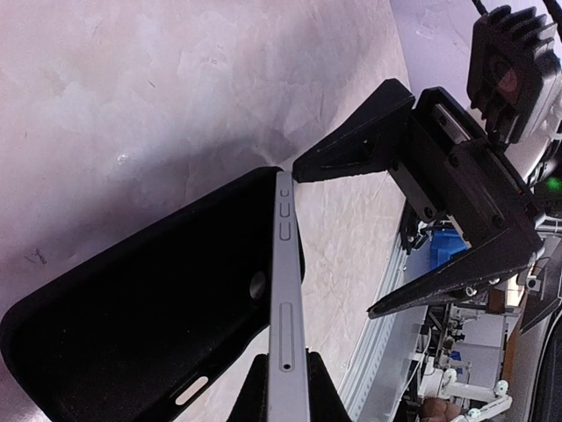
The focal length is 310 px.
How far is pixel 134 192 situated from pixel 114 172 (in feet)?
0.04

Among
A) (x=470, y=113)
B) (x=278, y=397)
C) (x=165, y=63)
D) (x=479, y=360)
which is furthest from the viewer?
(x=479, y=360)

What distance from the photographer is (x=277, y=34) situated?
0.17 metres

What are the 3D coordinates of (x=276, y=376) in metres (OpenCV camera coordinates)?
(-0.001, 0.039, 0.067)

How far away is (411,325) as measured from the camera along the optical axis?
24.71 inches

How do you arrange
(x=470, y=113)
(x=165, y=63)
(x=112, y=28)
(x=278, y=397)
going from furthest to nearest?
(x=470, y=113), (x=165, y=63), (x=112, y=28), (x=278, y=397)

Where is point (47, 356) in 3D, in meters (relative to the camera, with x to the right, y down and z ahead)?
(-0.073, 0.045, 0.069)

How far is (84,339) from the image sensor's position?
8.1 centimetres

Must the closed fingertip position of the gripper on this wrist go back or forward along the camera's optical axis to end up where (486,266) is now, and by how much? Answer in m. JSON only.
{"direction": "forward", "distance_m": 0.018}

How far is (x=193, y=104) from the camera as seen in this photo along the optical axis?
12.3 cm

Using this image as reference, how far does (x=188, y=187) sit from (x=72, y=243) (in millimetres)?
53

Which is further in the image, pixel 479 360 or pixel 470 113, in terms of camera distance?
pixel 479 360

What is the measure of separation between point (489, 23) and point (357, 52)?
22.6cm

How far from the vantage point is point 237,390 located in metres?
0.16

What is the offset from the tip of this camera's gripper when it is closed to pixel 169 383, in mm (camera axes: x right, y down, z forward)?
(-42, 12, 2)

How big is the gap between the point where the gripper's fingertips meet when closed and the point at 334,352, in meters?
0.20

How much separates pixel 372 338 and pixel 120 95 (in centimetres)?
38.3

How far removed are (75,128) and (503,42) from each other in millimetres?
144

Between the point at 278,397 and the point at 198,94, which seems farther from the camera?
the point at 198,94

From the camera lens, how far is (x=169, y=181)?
11.6 centimetres

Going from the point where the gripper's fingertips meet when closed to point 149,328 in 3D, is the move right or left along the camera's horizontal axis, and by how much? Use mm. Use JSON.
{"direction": "left", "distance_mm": 48}

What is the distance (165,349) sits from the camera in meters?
0.10

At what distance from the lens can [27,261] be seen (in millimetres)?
71

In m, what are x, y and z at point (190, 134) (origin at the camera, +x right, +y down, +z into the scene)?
(-0.038, -0.032, 0.123)

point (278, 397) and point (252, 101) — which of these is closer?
point (278, 397)

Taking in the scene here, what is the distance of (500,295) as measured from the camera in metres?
2.95
